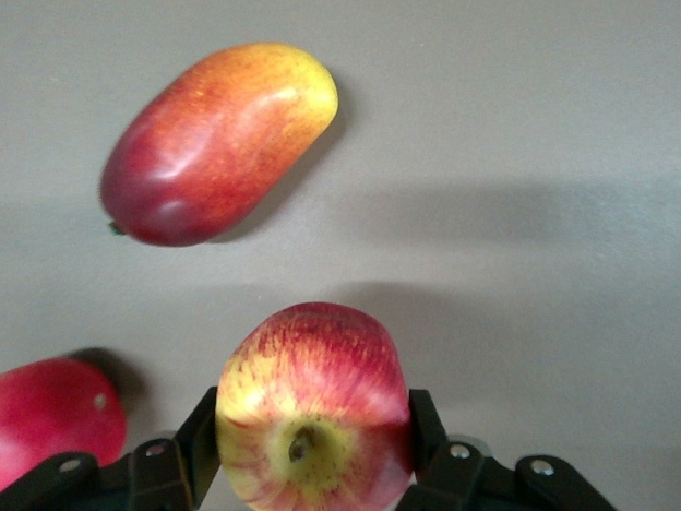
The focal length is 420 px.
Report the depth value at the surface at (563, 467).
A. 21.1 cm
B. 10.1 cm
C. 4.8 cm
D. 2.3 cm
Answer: B. 10.1 cm
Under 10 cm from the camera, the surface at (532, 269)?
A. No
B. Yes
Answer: A. No
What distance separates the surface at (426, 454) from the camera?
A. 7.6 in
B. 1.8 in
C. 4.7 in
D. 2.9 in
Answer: C. 4.7 in
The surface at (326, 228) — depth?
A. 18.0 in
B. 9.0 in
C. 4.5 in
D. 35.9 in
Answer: B. 9.0 in
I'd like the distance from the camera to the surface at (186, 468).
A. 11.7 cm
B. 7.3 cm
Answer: A. 11.7 cm
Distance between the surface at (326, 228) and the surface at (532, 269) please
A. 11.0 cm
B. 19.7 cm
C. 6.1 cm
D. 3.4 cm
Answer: A. 11.0 cm
